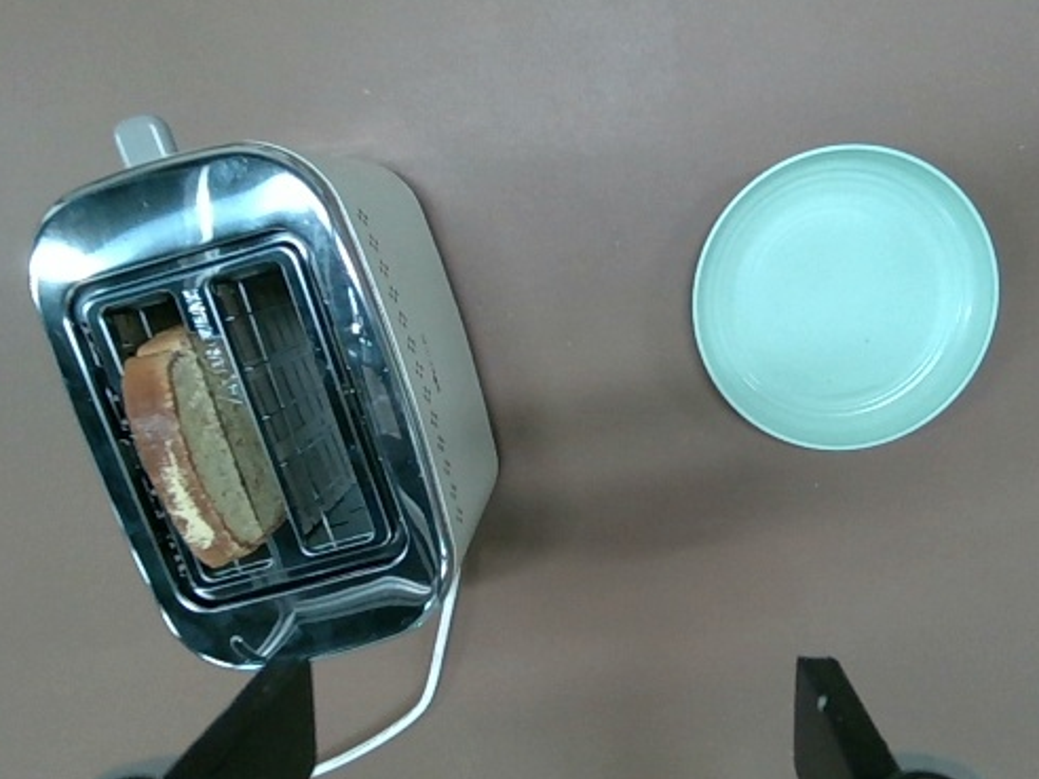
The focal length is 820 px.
Q1. Were the chrome two-slot toaster exchanged with an item placed at the very middle of the picture, in which direction, right or left, would the chrome two-slot toaster be carried?
A1. right

Q2. Suppose a camera move to centre the pale green plate located at (847,281) is too large. Which side of centre will the pale green plate located at (847,281) end up on, right or left?
A2. left

Q3. Would panning the wrist camera slightly left bring the pale green plate located at (847,281) nearer the image centre?
A3. no

Q4. Someone directly in front of the camera, looking back at it, wants to face the chrome two-slot toaster. Should they turn left or right?
A4. right

